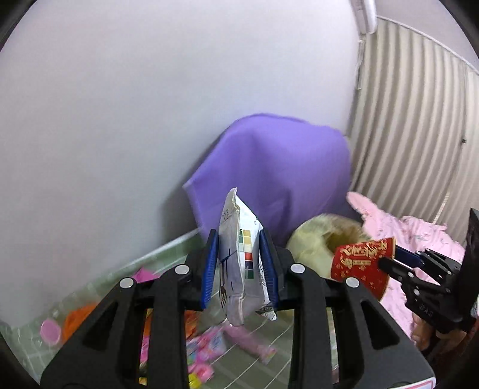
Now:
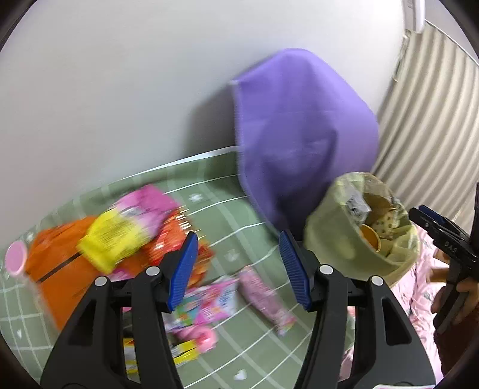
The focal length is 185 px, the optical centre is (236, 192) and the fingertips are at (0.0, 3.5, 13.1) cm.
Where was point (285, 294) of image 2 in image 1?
[264, 331]
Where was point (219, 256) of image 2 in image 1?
[205, 313]
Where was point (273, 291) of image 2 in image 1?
[252, 332]
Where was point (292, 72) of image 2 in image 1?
[238, 152]
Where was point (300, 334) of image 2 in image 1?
[282, 360]
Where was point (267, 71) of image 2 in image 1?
[215, 163]
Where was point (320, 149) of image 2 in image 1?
[278, 208]
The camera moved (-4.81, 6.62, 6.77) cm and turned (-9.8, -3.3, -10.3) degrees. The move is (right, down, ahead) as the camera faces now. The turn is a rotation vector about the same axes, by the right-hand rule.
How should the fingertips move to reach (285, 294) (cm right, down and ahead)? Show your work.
In image 1: (264, 331)
Lens distortion: too large to triangulate
Depth by eye ~ 22.7 cm
Right of the camera ~ 7.0 cm
Down from the camera ~ 14.5 cm
From the fingertips = (right, down, depth) - fingertips = (7.0, 14.5, 22.7) - (0.0, 3.5, 13.1) = (7.0, 11.0, 9.6) cm
If I closed now, would that point be between the fingertips? no
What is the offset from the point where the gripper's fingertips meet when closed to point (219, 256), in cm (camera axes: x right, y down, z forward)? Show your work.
In image 1: (205, 313)
Lens distortion: too large to triangulate
Depth by eye ~ 23.2 cm
Right of the camera ~ -2.2 cm
Down from the camera ~ 8.5 cm
From the fingertips = (right, down, depth) - fingertips = (-2.2, 8.5, 23.2) - (0.0, 3.5, 13.1) = (-2.2, 5.0, 10.1) cm
If I closed now, would that point be between the fingertips? no
